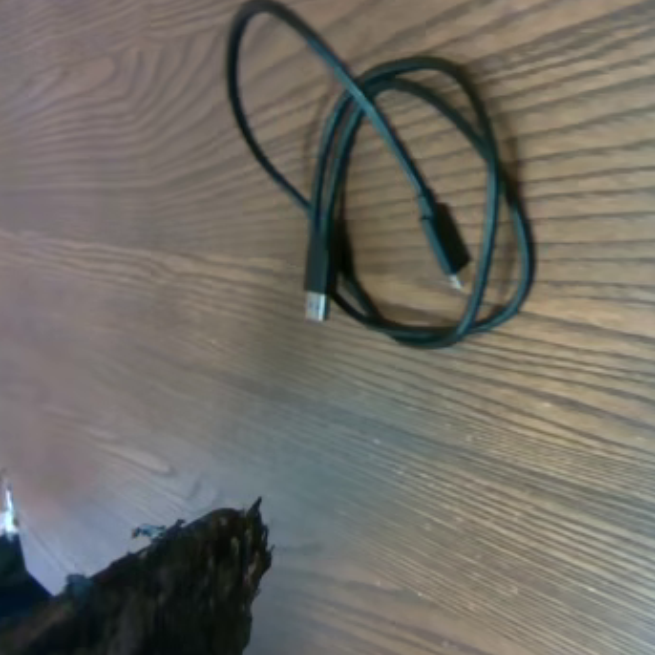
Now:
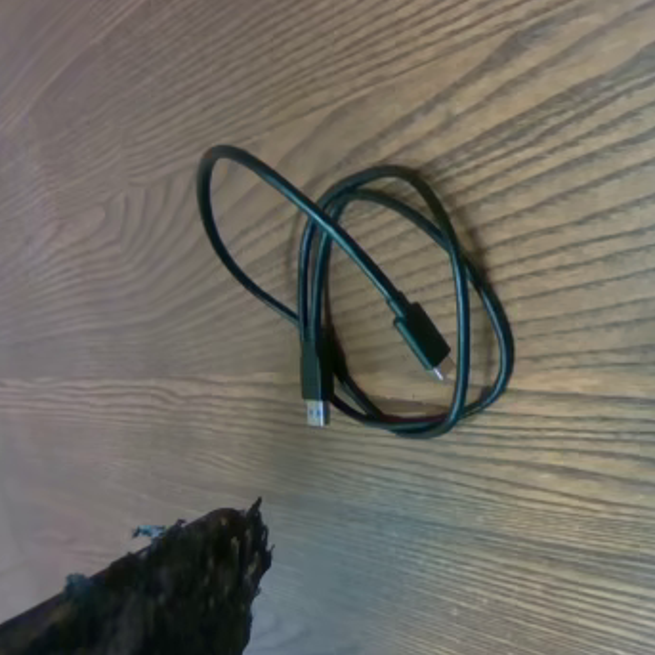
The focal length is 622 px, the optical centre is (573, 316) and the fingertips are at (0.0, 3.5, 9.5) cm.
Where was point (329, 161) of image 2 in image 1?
[368, 43]
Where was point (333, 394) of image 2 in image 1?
[335, 291]
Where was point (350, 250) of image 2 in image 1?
[390, 139]
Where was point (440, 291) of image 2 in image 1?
[465, 199]
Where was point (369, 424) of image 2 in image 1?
[369, 327]
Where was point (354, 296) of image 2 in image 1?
[372, 192]
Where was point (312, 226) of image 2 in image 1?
[340, 110]
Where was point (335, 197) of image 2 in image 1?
[368, 83]
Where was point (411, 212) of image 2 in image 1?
[450, 111]
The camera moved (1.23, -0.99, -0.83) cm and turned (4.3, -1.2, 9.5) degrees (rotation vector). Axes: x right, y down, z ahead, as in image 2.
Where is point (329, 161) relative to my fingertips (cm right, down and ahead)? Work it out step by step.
Same point in image 1: (368, 43)
Lens distortion: small
Without the rotation = (368, 43) rotated by (-4.3, 1.2, -9.5) degrees = (351, 133)
Disparity in y = 133 - 161 = -28 px
Pixels from centre = 133 - 316 = -183 px
Depth = (focal length * move down - pixels from centre * move ahead) / disparity = (622 * (-0.99) - (-183) * (-0.83)) / (-28) = (-615.78 - 151.89) / (-28) = -767.67 / (-28) = 27.4 cm
Right of the camera = (x - centre x) * depth / focal length = (329 - 573) * 27.4 / 622 = -10.7 cm
Down from the camera = (y - centre y) * depth / focal length = (161 - 316) * 27.4 / 622 = -6.8 cm
From the fingertips = (right, down, depth) - fingertips = (-10.7, -6.8, 27.4) - (0.0, 3.5, 9.5) = (-10.7, -10.3, 17.9) cm
Between the fingers? no
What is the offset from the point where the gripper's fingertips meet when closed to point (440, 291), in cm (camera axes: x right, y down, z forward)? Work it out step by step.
Same point in image 1: (465, 199)
Lens distortion: small
Without the rotation = (465, 199) rotated by (-4.3, 1.2, -9.5) degrees = (466, 265)
Disparity in x = 466 - 440 = 26 px
Pixels from centre = 466 - 573 = -107 px
Depth = (focal length * move right - pixels from centre * move ahead) / disparity = (622 * 1.23 - (-107) * (-0.83)) / 26 = (765.06 - 88.81) / 26 = 676.25 / 26 = 26.0 cm
Right of the camera = (x - centre x) * depth / focal length = (440 - 573) * 26.0 / 622 = -5.6 cm
Down from the camera = (y - centre y) * depth / focal length = (291 - 316) * 26.0 / 622 = -1.0 cm
From the fingertips = (right, down, depth) - fingertips = (-5.6, -1.0, 26.0) - (0.0, 3.5, 9.5) = (-5.6, -4.5, 16.5) cm
Between the fingers? no
